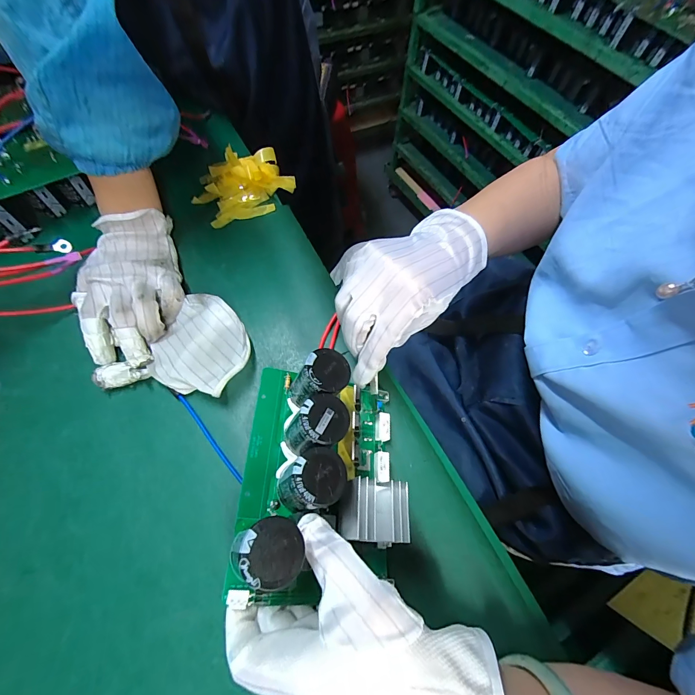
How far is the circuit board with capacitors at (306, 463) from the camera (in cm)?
23.8
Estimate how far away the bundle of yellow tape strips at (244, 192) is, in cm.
41.3
